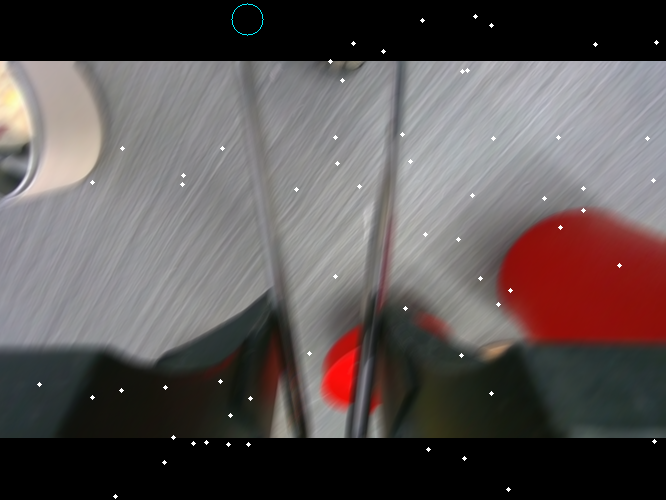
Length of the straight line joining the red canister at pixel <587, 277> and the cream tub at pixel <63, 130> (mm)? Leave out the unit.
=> 327
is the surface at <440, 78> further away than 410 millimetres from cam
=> no
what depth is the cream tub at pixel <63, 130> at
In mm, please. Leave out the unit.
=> 216
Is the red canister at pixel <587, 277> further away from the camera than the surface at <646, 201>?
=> no
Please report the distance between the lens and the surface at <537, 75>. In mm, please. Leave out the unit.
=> 223
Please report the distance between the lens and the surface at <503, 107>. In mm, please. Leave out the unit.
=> 232
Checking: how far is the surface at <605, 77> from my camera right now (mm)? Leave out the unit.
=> 221
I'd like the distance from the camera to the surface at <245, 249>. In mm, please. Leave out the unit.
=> 284
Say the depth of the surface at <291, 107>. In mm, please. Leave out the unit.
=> 243
